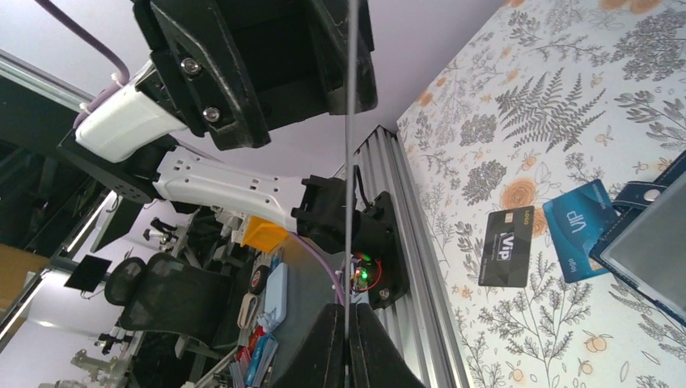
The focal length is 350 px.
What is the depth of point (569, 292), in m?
0.285
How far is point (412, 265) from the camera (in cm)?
46.1
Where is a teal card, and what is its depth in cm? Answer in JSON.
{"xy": [578, 230], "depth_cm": 30.2}
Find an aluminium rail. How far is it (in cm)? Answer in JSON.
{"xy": [404, 217], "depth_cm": 52.7}
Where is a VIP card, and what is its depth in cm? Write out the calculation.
Pixel: (508, 247)
Edges: (501, 286), (510, 209)
Size in pixels = sqrt((510 - 501)**2 + (286 - 209)**2) = 78 px
Real size ~ 8.4 cm
Distance from the camera = focal length * real size / size in pixels = 350 * 8.4 / 78 = 37.7 cm
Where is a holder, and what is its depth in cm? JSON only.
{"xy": [647, 234], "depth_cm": 23.6}
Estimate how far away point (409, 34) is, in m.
0.628
